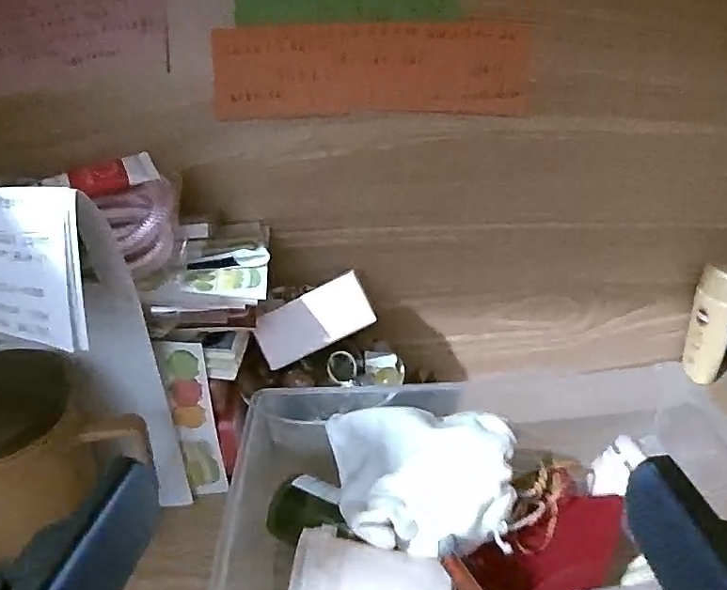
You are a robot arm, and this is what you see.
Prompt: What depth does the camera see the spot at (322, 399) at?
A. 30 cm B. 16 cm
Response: A

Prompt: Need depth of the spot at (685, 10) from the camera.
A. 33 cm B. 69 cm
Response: A

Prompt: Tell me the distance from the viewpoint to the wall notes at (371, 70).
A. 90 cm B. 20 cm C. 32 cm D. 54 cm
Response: C

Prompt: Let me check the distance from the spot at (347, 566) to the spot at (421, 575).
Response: 3 cm.

